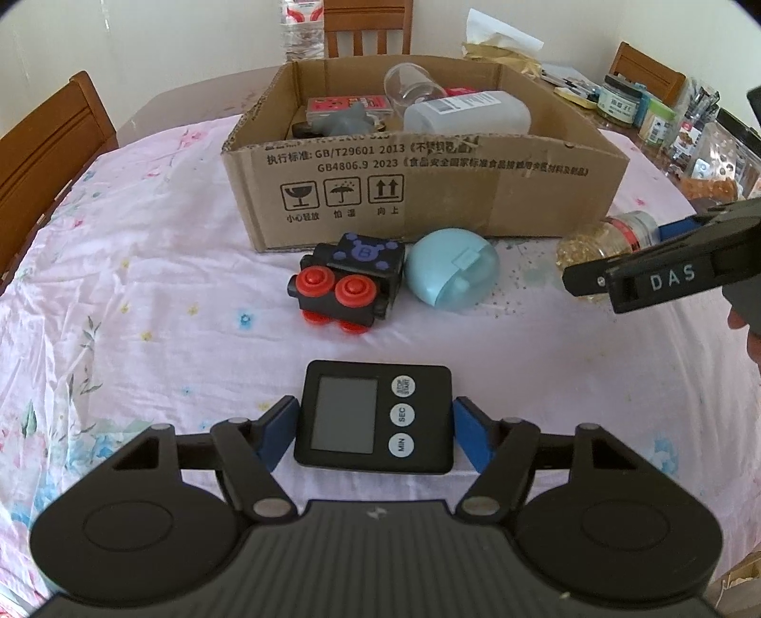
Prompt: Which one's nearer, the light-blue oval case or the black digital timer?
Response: the black digital timer

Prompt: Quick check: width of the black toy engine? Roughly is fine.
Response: 5 cm

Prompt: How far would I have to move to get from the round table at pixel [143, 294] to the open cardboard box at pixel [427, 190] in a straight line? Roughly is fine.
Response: 19 cm

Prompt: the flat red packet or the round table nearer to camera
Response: the round table

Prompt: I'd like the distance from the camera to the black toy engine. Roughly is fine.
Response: 16 cm

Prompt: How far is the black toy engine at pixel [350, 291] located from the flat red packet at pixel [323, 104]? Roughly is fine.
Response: 26 cm

